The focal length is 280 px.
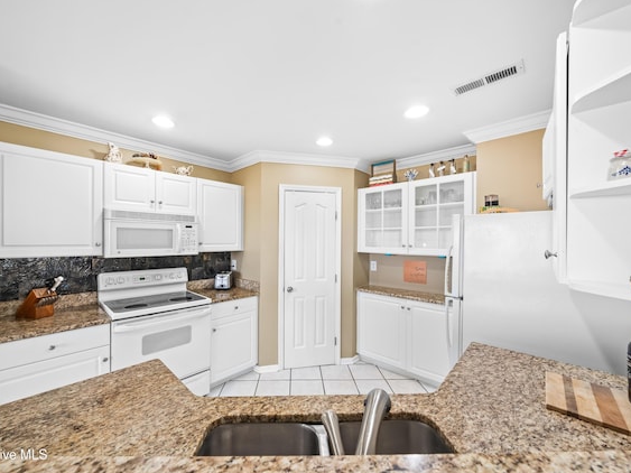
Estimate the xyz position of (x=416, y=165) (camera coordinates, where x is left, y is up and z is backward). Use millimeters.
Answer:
(-1157, 820, -3323)

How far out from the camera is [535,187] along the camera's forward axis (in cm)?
232

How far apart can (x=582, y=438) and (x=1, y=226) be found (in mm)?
3129

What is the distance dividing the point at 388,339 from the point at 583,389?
2.10 meters

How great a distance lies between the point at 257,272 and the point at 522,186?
2.60 m

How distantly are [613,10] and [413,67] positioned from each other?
2.78 ft

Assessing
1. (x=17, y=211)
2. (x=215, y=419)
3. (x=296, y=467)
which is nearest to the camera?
(x=296, y=467)

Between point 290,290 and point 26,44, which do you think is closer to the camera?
point 26,44

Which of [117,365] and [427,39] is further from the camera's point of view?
[117,365]

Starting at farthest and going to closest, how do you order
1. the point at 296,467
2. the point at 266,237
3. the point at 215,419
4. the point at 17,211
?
the point at 266,237
the point at 17,211
the point at 215,419
the point at 296,467

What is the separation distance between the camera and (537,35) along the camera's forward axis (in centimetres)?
142

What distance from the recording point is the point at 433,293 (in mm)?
3143

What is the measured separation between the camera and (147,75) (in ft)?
5.50

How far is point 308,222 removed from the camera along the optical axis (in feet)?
10.7

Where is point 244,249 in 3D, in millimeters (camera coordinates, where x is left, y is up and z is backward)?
(842, -155, -3318)

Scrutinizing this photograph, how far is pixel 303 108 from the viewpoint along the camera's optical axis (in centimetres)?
212

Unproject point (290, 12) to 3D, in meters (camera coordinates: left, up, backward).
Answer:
(0.11, 0.99, -1.25)

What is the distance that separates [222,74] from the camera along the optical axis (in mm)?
1689

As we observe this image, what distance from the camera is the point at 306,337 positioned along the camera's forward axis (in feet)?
10.6

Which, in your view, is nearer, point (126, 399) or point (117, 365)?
point (126, 399)

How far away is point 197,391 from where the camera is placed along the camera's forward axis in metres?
2.51

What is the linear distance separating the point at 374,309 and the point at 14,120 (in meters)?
3.65

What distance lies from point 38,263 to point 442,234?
11.9 ft
